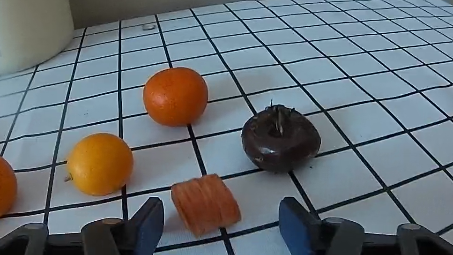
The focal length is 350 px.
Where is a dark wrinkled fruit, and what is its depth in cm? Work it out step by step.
Location: (281, 142)
Endpoints: (252, 162), (306, 117)
Size in pixels = √((306 - 252)² + (162 - 117)²) = 70 px
Real size ≈ 4.0 cm
Distance = focal length × real size / size in pixels = 350 × 4.0 / 70 = 20.0 cm
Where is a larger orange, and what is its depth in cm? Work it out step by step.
Location: (176, 95)
Endpoints: (142, 97), (208, 97)
Size in pixels = 208 - 142 = 66 px
Real size ≈ 4.4 cm
Distance = focal length × real size / size in pixels = 350 × 4.4 / 66 = 23.3 cm
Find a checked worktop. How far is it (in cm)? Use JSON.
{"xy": [386, 60], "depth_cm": 31.3}
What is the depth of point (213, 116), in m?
0.251
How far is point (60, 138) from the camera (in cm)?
23.8
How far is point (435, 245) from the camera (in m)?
0.079
